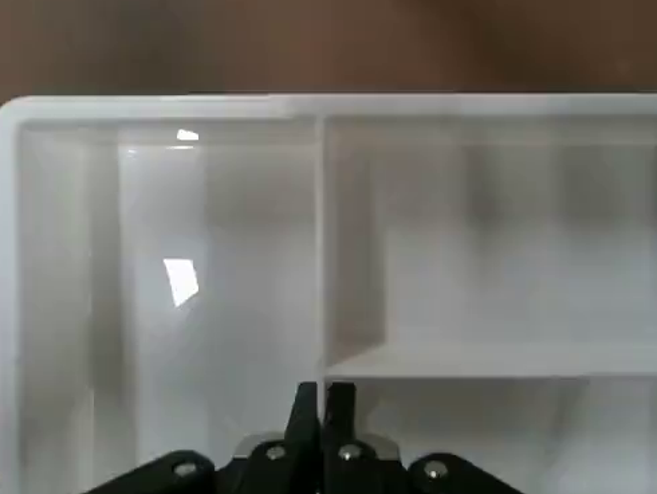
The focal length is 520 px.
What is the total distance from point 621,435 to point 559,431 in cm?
2.1

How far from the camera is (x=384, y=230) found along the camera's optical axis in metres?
0.168

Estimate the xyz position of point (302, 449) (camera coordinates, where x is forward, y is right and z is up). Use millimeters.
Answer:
(114, -6, -44)

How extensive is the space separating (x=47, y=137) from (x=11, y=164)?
0.56 inches

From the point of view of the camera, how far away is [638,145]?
16.1 centimetres

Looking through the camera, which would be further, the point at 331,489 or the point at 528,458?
the point at 528,458

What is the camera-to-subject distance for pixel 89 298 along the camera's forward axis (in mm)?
167

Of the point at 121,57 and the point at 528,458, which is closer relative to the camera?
the point at 528,458

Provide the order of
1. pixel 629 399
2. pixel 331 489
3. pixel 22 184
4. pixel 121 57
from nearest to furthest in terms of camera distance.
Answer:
pixel 331 489
pixel 22 184
pixel 629 399
pixel 121 57

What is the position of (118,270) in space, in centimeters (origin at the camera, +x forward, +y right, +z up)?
(17.0, -6.7, -0.8)

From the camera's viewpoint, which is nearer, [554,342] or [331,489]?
[331,489]

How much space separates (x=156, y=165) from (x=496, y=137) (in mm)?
108

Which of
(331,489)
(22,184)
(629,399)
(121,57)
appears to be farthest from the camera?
(121,57)

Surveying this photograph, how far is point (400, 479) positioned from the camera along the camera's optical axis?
10.4 centimetres

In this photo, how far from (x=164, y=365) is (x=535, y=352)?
0.397ft

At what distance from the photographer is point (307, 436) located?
0.394 ft

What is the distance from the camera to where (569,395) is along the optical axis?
16.7 centimetres

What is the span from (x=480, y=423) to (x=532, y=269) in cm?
5.4

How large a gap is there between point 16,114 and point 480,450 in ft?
0.554

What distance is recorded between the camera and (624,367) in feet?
0.534

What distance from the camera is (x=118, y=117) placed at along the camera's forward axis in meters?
0.144

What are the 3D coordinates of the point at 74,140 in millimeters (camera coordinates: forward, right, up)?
(156, -75, 31)

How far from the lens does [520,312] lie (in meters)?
0.167
